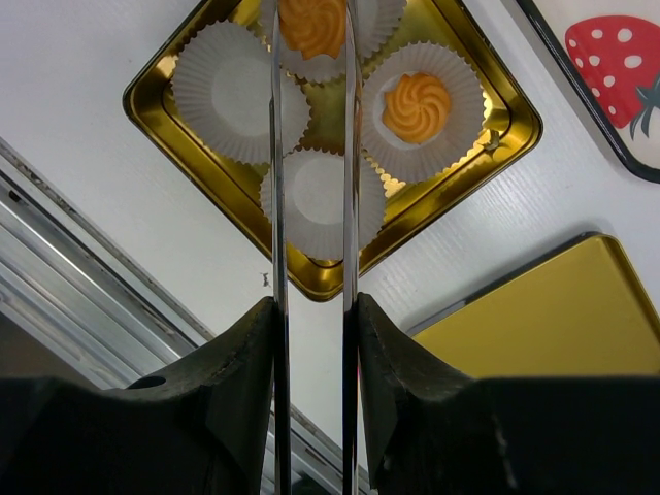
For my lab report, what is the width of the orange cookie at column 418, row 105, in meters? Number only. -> 0.040
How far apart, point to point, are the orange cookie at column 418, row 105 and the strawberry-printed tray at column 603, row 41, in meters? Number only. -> 0.114
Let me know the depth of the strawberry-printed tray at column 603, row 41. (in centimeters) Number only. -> 23.7
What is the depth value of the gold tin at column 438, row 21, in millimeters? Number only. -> 239
